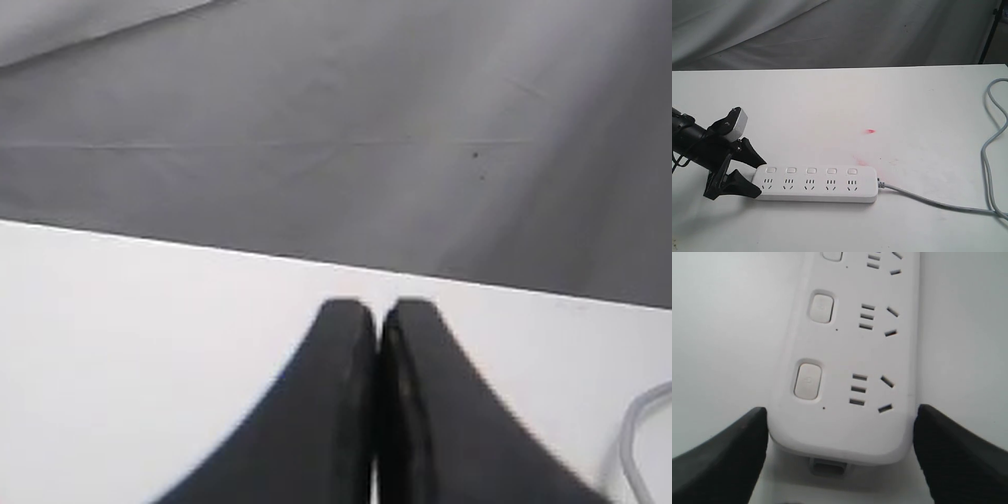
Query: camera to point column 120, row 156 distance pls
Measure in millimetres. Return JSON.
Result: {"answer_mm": 1342}
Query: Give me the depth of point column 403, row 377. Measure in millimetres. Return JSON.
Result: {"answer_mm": 97}
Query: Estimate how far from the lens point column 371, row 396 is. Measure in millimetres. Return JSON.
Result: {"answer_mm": 100}
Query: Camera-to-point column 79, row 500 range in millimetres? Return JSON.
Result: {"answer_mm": 525}
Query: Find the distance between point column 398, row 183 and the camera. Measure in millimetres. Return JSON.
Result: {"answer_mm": 1350}
